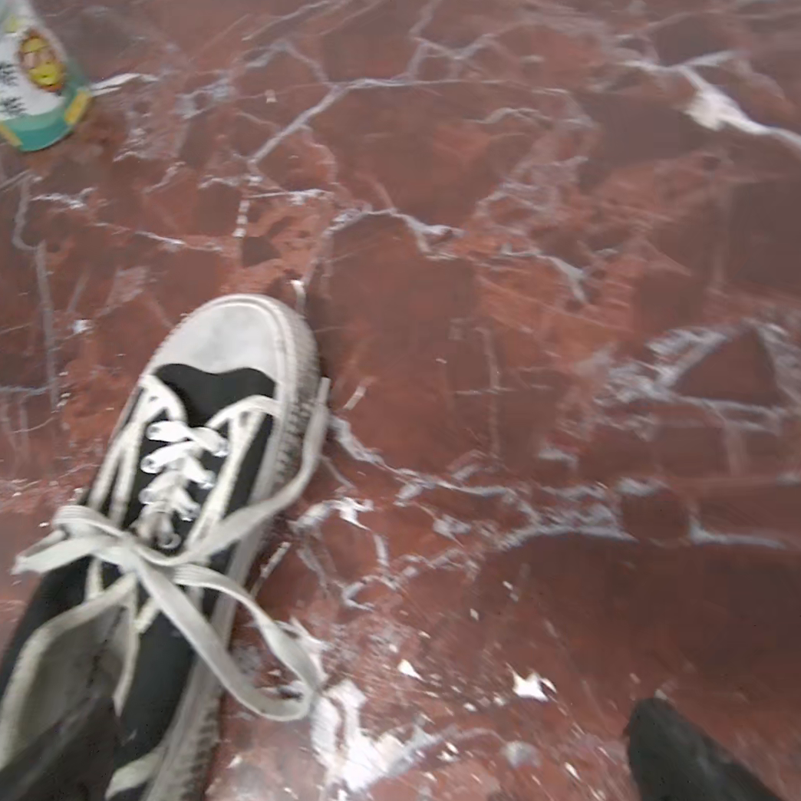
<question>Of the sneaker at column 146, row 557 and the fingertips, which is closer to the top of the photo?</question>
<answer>the sneaker at column 146, row 557</answer>
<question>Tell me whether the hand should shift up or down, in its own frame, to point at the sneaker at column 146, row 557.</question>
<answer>down</answer>
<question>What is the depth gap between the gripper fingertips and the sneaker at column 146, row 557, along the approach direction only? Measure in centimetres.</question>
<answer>10.7</answer>
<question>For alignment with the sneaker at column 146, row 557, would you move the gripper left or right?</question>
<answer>left</answer>
